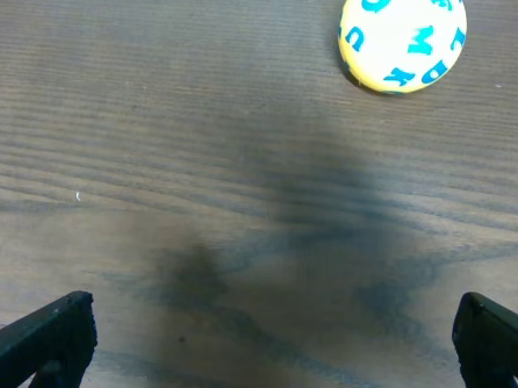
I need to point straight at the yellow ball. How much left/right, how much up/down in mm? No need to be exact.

63 mm to the right and 63 mm up

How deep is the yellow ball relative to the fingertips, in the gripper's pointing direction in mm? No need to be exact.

119 mm

